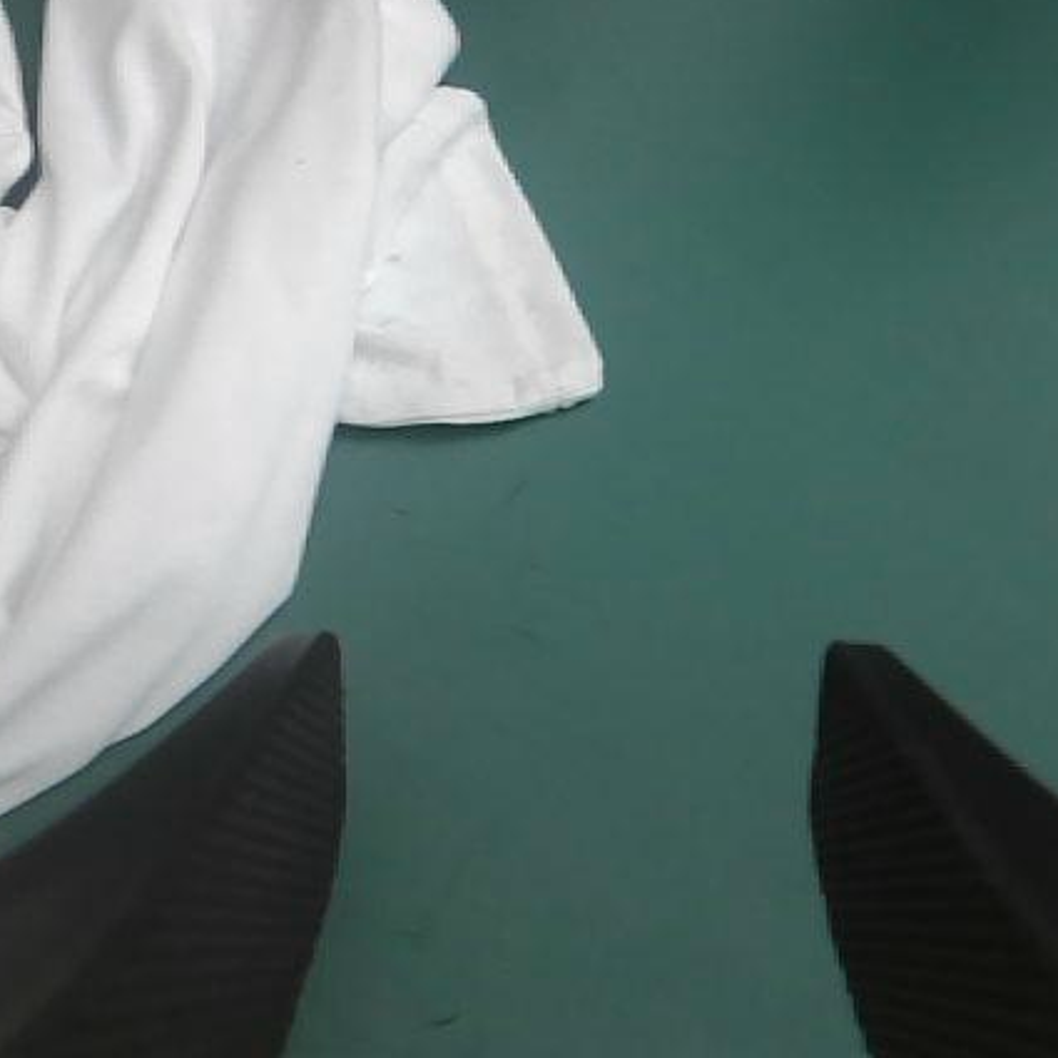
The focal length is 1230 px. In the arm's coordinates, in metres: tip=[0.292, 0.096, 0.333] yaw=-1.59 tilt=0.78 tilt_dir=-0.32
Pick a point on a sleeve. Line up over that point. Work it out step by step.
Sleeve: pixel (484, 334)
Going straight down, the gripper lands at: (311, 827)
Gap right in the picture ≈ 0.039 m
Gap up in the picture ≈ 0.151 m
Picture right, in the arm's axes = (cos(yaw), sin(yaw)) = (cos(-1.59), sin(-1.59)) = (-0.019, -1.000)
Picture up, in the arm's axes = (-sin(yaw), cos(yaw)) = (1.000, -0.019)
Move = gap right × picture right + gap up × picture up = 0.039 × (-0.019, -1.000) + 0.151 × (1.000, -0.019) = (0.150, -0.042) m
Target = tip + move = (0.292, 0.096) + (0.150, -0.042) = (0.442, 0.054) m
Length of the move = √(0.150² + (-0.042)²) = 0.156 m
Lined up already (within 0.02 m)? 0.156 ≥ 0.02, so no
